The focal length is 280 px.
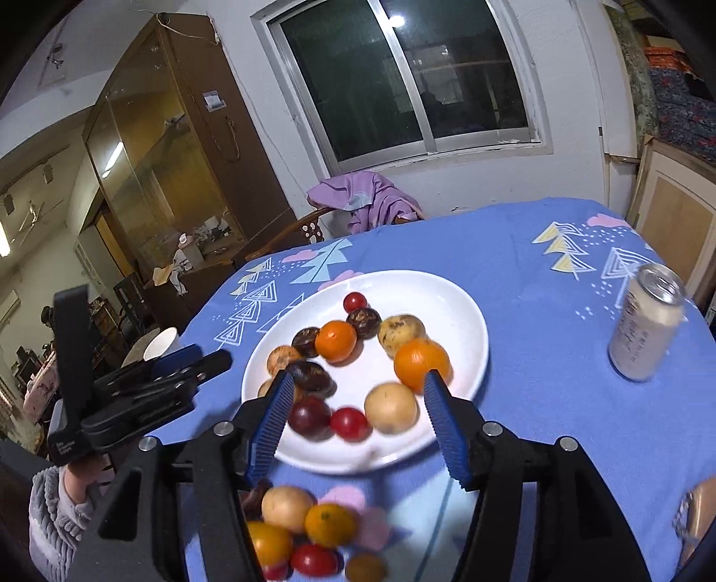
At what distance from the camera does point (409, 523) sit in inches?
5.94

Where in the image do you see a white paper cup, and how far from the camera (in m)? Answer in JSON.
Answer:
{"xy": [161, 345], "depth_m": 0.337}

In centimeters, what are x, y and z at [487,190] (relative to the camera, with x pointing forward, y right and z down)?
(109.8, 59.1, -53.5)

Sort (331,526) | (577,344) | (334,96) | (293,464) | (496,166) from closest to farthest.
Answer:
(331,526), (293,464), (577,344), (496,166), (334,96)

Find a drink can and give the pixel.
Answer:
[649, 323]

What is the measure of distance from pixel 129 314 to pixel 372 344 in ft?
6.823

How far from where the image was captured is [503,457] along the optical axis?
61mm

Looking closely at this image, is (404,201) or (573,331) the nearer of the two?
(573,331)

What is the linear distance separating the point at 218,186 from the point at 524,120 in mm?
1431

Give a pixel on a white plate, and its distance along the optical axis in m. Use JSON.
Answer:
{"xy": [448, 305], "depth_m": 0.286}

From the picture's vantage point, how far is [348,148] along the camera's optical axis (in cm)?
130.8

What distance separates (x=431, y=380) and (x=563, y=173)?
135.7cm

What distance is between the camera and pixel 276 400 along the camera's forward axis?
0.095 meters

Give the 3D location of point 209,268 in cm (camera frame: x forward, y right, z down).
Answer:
(111.9, -68.9, -17.1)

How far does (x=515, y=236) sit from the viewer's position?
0.373 metres

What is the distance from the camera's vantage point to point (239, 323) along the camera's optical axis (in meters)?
0.461

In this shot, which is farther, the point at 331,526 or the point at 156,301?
the point at 156,301

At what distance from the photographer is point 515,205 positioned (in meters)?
0.440

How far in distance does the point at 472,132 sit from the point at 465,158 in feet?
0.548

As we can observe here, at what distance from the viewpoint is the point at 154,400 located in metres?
0.128
